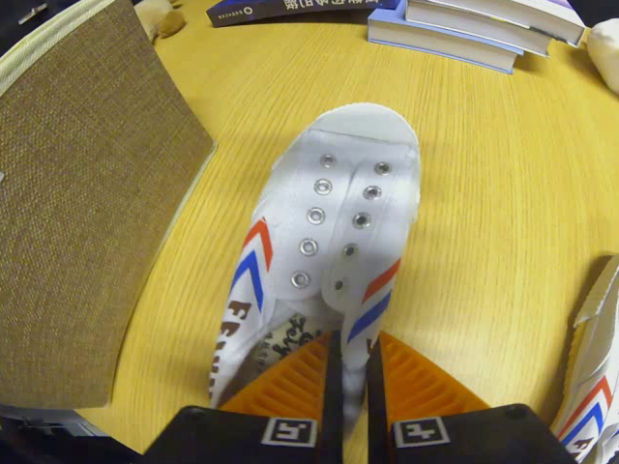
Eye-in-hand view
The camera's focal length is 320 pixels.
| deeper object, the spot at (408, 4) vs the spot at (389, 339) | The spot at (408, 4). |
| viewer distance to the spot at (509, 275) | 17.3 cm. |
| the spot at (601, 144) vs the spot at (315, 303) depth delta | 4.1 cm. |
